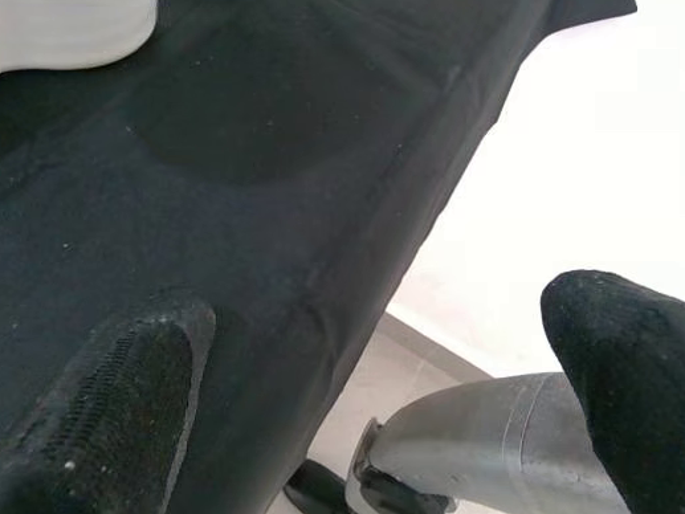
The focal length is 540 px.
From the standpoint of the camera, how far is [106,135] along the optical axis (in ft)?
0.486

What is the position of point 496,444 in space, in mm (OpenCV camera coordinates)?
(104, 126, 374)

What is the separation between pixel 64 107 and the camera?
0.492 ft

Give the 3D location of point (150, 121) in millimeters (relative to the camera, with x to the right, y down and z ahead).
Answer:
(-55, -39, 156)

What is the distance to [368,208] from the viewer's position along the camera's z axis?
0.164 metres

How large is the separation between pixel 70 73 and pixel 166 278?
0.076 metres

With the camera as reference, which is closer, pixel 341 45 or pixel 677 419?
pixel 677 419

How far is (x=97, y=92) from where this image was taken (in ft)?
0.515

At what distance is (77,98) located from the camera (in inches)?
6.04

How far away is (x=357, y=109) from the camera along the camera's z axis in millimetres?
190

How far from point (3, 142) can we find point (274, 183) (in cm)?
7.0

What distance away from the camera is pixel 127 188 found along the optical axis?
0.140 meters

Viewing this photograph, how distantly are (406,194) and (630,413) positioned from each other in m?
0.112

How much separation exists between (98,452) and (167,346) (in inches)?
0.84

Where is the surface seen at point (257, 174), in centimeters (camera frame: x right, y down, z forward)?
(-2.4, -2.4, 15.7)

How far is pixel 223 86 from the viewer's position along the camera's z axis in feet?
0.574

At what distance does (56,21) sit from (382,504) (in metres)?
0.485

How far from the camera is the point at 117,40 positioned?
152mm

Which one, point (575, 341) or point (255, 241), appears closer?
point (575, 341)

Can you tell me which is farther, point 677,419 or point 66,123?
point 66,123

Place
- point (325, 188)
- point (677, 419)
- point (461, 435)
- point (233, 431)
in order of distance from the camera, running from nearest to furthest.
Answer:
point (677, 419) → point (233, 431) → point (325, 188) → point (461, 435)

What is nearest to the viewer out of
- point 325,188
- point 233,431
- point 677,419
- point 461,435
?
point 677,419

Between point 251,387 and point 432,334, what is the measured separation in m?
0.825
